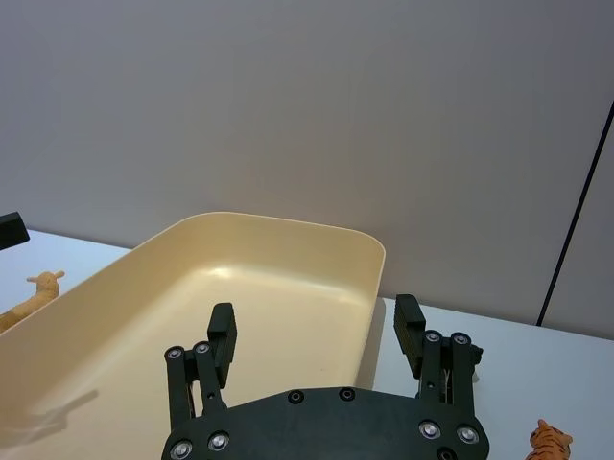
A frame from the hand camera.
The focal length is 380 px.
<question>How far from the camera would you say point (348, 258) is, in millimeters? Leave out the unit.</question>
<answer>442</answer>
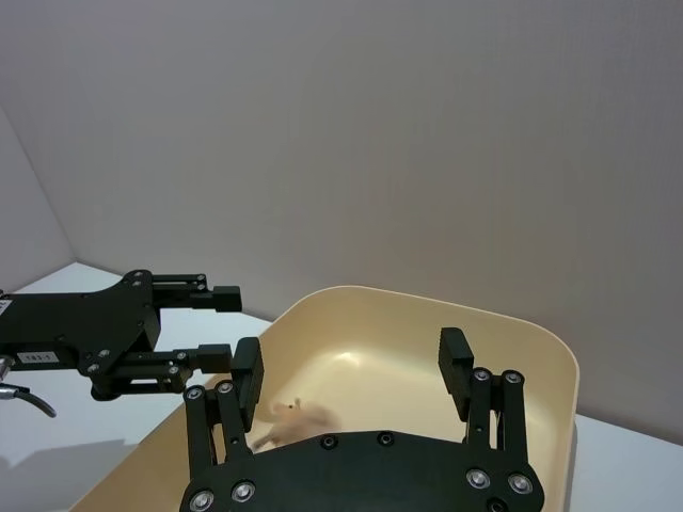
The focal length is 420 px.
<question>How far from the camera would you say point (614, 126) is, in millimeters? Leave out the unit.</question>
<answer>260</answer>
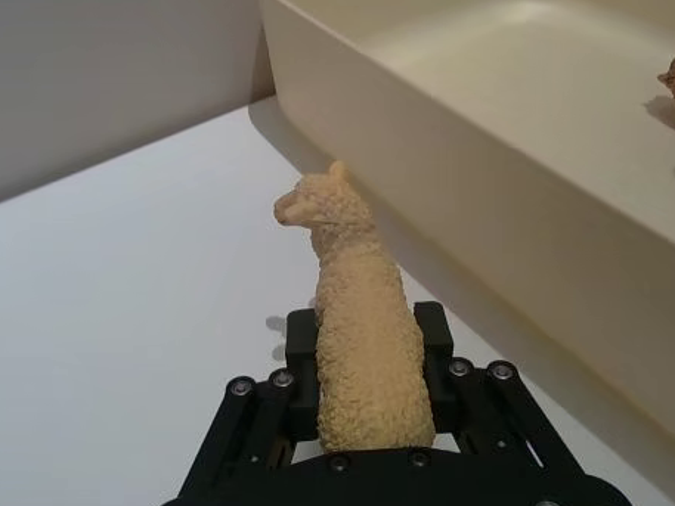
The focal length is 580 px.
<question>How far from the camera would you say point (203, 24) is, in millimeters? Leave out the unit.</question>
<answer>284</answer>
